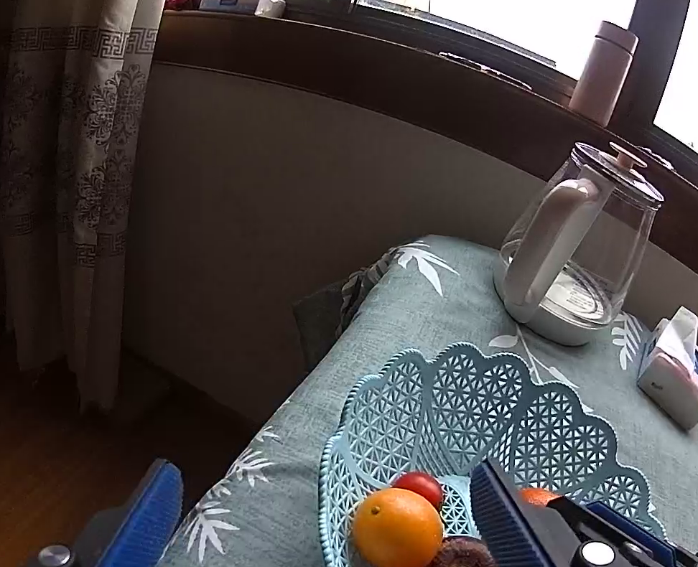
### What's the distance from my viewpoint to point column 34, row 117? [cm]
67.2 centimeters

### So how far is point column 573, row 409 from point column 103, row 265? [cm]
84.5 centimeters

### Tell me if point column 173, row 427 is nearer to the camera than 60 centimeters. Answer yes or no.
no

### For the log: distance between point column 650, row 296 and point column 4, row 498? [cm]
133.8 centimeters

